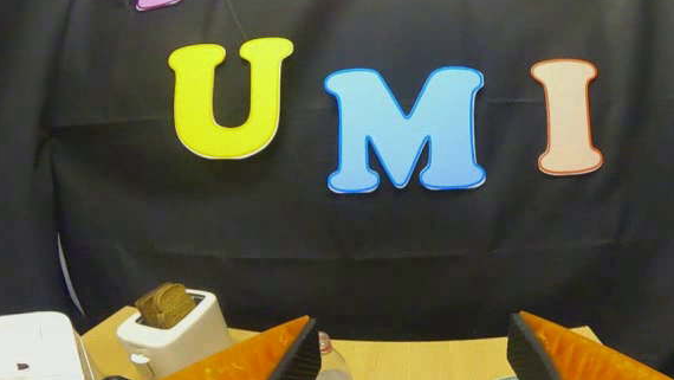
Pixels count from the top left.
Q: Give the depth of the surface at x=403, y=87 relative to the camera. Measure in centimeters. Roughly is fine. Number only.
A: 82
Q: camera to the surface at x=144, y=226 distance pls
Measure in centimeters. Roughly is fine. Number only.
A: 94
Q: How far apart, point to point, are the surface at x=155, y=17 and the surface at x=144, y=226? Measure in centimeters. Roughly is fine. Number only.
A: 63
Q: For the log: distance between the surface at x=637, y=45 and the surface at x=403, y=87? Measure in centimeters. Roughly is fine. Number only.
A: 64
Q: What distance separates the surface at x=155, y=17 from the camera? Measure in centimeters. Roughly is fine. Number only.
A: 86
Q: Compute the norm of the vector from the surface at x=192, y=5 to the surface at x=442, y=102. Measure in centimeters. Roughly is fine. Number only.
A: 72
